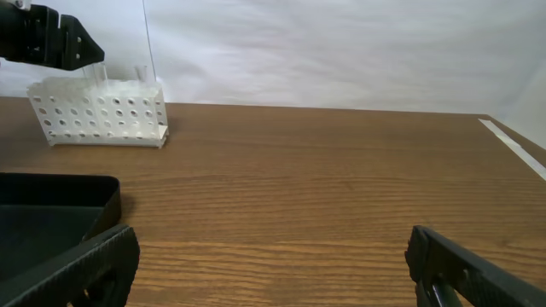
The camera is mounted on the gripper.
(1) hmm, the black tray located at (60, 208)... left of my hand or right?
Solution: Left, judging by the image.
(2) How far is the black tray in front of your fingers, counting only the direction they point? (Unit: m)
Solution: Around 0.184 meters to go.
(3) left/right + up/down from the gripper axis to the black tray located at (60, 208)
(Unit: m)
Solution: The gripper should go 0.256 meters left and 0.138 meters down.
